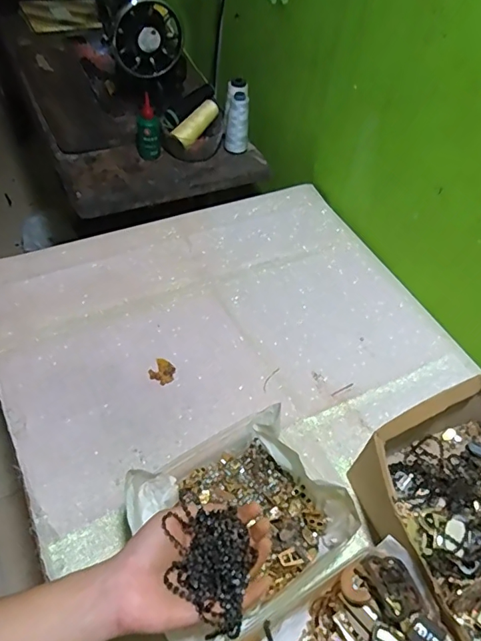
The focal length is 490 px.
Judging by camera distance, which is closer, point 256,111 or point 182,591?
point 182,591

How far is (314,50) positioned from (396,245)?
351 millimetres

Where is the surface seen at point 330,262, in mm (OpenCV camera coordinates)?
(146, -93, 785)

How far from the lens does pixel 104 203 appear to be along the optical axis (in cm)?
85.3

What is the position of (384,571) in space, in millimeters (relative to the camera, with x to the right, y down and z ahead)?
(128, 222, 430)

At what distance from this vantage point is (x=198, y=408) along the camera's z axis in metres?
0.613

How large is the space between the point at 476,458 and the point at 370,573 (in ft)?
0.756

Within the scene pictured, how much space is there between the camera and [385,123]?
2.327ft

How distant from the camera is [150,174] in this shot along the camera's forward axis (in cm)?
89.9

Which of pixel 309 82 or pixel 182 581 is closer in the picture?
pixel 182 581

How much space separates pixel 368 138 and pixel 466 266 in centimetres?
25.2

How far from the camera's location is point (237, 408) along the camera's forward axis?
619 millimetres

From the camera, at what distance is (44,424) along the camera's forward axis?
22.83 inches

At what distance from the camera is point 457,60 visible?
572 mm

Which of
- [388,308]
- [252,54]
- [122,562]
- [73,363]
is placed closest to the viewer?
[122,562]

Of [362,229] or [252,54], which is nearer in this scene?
[362,229]

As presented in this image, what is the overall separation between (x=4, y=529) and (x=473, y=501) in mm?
1066

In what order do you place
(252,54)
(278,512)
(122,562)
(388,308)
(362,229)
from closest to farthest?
(122,562), (278,512), (388,308), (362,229), (252,54)

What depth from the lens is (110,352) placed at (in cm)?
65.5

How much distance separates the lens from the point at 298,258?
2.596 ft

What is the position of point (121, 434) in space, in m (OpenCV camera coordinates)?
(-0.142, 0.136, 0.581)

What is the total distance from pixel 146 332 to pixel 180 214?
0.831 feet

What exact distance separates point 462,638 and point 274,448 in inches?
8.91
